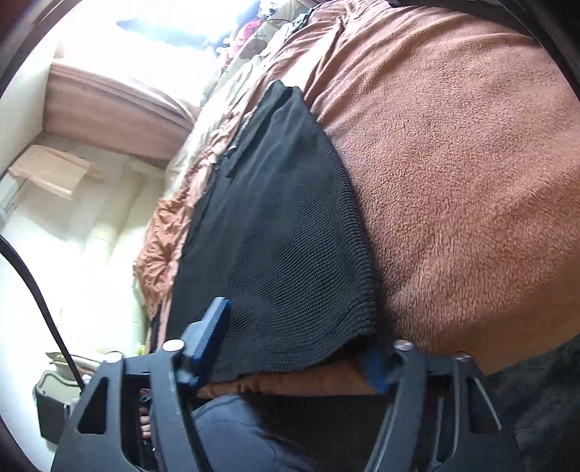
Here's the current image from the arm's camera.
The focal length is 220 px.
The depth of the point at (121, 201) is 1.46 m.
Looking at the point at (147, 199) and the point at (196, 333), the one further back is the point at (147, 199).
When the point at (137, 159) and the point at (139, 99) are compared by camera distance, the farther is the point at (137, 159).
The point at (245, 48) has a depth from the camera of 1.14 m.
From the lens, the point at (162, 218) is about 1.23 m away.
